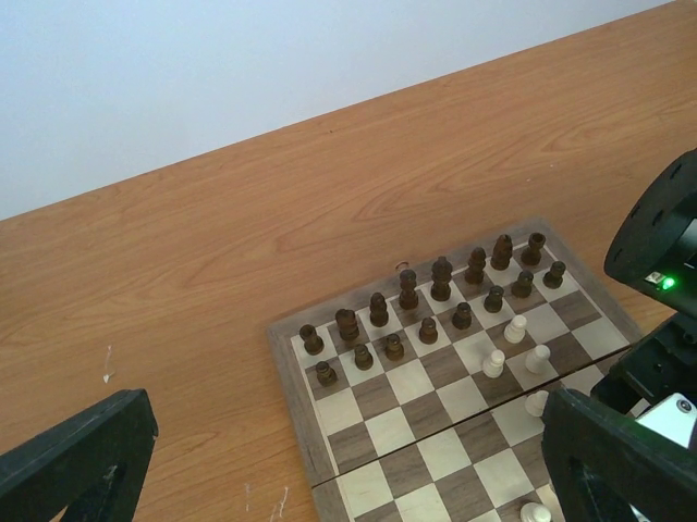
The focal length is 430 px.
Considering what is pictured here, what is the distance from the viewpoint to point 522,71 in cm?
58.2

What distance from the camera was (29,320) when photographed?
0.460m

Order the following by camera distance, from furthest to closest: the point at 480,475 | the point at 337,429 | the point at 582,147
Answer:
the point at 582,147
the point at 337,429
the point at 480,475

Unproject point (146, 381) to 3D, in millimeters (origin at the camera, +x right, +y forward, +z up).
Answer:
(-187, 400, -112)

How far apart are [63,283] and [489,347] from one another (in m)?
0.462

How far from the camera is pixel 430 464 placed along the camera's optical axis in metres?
0.305

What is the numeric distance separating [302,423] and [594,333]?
246mm

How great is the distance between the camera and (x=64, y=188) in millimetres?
553

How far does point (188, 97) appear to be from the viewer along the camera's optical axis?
51.3 centimetres

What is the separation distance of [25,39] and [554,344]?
1.869 feet

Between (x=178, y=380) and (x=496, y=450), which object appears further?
(x=178, y=380)

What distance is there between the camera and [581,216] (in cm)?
43.6

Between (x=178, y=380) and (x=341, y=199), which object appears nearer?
(x=178, y=380)

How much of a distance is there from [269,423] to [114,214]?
346mm

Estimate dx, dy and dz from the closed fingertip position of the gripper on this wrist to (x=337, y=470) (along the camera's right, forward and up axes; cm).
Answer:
(-0.6, 21.7, -11.8)

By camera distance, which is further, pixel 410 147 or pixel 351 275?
pixel 410 147

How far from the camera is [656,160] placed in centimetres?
46.3

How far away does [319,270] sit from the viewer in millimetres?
444

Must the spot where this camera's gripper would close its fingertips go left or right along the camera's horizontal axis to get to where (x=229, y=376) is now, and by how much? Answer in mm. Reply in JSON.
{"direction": "left", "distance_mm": 107}

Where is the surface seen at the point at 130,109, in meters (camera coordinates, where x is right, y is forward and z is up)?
(-0.255, 0.502, 0.183)

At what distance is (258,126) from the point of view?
57.3 centimetres

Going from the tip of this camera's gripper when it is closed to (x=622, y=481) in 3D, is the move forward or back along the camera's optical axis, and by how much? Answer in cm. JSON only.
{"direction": "back", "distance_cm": 2.7}

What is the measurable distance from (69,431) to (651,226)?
194 mm

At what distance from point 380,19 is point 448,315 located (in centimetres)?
37.4

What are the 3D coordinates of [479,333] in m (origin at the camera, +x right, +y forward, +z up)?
(0.113, 0.356, -0.059)

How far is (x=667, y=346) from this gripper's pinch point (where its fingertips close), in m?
0.221

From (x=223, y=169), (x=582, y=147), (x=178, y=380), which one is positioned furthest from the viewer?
(x=223, y=169)
